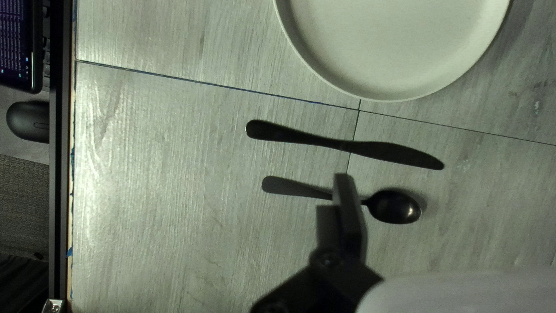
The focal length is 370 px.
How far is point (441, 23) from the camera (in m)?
0.407
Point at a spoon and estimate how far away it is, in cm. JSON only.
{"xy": [395, 206], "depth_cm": 45.7}
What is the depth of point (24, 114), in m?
0.823
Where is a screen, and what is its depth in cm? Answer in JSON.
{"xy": [9, 41], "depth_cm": 36.4}
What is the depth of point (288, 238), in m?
0.457
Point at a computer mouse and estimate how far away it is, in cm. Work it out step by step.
Location: (27, 121)
Opposite edges: (27, 101), (27, 139)
Span in pixels = 139 - 101 = 38 px
Physical span: about 8.4 cm
Depth = focal length * physical span / span in pixels = 370 * 8.4 / 38 = 81.8 cm
